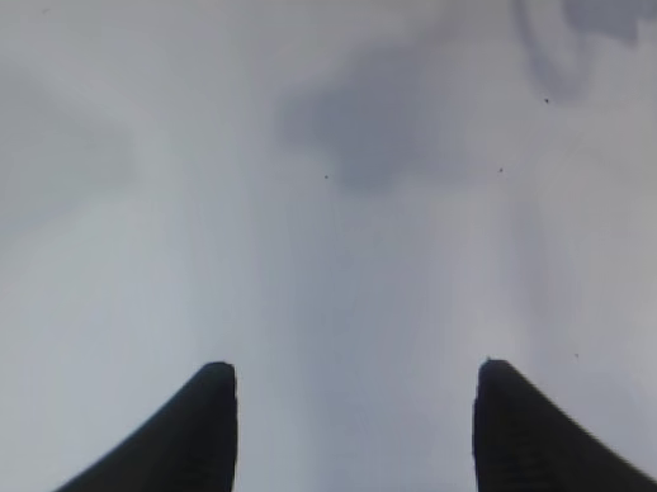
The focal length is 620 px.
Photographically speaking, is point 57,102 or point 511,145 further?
point 511,145

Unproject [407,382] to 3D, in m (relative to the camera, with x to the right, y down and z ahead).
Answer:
(0.038, 0.065, 0.297)

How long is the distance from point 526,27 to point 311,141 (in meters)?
0.117

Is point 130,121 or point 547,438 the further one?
point 130,121

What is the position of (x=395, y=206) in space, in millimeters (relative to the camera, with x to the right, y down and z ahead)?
(31, -19, 289)

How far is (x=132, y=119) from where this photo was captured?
26.6 cm

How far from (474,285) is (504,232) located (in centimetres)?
3.0

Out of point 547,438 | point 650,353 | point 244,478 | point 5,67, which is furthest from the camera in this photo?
point 650,353

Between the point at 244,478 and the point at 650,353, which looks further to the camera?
the point at 650,353

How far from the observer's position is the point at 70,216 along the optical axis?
26.4 cm

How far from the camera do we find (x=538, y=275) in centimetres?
30.5

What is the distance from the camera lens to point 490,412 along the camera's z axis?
0.108 meters

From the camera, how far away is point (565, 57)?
0.981 feet

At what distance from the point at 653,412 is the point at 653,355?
0.030 meters

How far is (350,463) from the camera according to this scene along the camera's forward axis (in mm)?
295

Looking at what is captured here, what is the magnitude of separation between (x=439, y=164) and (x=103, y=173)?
14.9 centimetres

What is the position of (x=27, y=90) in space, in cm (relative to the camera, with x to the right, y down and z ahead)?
(-12.2, -6.3, 25.8)

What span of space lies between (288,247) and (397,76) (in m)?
0.093

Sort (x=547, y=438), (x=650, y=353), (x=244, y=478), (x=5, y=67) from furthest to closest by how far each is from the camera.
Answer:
(x=650, y=353), (x=244, y=478), (x=5, y=67), (x=547, y=438)

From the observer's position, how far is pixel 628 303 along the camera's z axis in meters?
0.315

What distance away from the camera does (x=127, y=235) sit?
10.59 inches

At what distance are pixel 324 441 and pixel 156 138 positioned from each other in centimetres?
15.6

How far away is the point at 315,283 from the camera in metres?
0.285
